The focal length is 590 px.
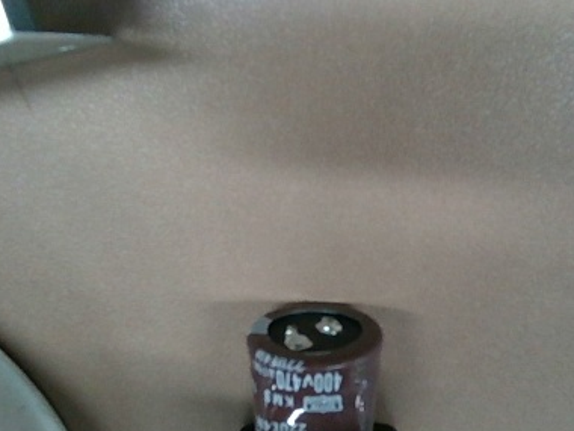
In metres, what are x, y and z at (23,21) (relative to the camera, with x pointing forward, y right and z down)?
(0.098, -0.040, -0.030)

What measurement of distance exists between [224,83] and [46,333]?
0.254 feet

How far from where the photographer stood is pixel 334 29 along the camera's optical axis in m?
0.125

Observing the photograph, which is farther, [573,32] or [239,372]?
[239,372]

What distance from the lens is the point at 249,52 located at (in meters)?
0.128

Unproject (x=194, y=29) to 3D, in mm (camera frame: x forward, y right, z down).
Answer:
(127, -19, -38)

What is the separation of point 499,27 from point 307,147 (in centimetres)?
4.8

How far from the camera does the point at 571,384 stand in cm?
14.2

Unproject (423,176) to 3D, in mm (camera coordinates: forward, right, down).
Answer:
(131, 31, -9)

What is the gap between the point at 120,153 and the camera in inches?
5.39

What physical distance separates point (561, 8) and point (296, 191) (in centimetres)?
6.8

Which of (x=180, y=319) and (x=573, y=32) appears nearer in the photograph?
(x=573, y=32)

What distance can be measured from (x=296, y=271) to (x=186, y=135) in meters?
0.040

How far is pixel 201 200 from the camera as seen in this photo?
138 millimetres

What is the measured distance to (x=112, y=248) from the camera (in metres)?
0.144

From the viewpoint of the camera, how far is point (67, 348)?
0.500 ft

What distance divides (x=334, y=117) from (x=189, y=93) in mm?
32

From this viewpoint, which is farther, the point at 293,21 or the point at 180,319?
the point at 180,319

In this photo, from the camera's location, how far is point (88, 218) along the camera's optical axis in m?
0.142

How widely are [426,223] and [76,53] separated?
0.277 feet

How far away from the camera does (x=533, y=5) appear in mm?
119
